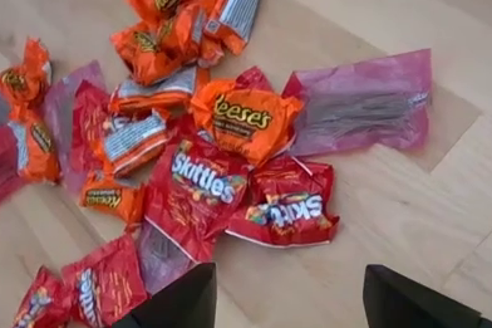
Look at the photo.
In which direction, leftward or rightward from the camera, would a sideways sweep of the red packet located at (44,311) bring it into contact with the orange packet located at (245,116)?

rightward

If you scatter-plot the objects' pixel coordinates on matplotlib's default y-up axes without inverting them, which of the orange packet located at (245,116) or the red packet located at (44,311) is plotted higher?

the red packet

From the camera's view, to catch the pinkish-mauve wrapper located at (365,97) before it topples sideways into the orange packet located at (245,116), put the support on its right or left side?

left

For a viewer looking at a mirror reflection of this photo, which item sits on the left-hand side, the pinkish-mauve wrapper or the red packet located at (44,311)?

the pinkish-mauve wrapper

